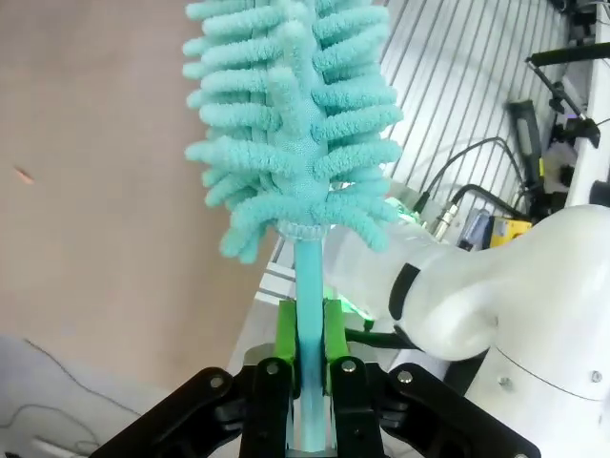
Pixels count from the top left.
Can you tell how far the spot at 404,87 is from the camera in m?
0.491 metres
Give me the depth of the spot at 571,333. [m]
0.179 metres
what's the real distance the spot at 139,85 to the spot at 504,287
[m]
0.350 metres
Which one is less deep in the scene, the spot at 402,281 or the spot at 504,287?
The spot at 504,287
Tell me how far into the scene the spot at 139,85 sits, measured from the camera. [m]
0.263 metres
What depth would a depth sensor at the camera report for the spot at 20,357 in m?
0.682 metres
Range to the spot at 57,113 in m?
0.243 metres
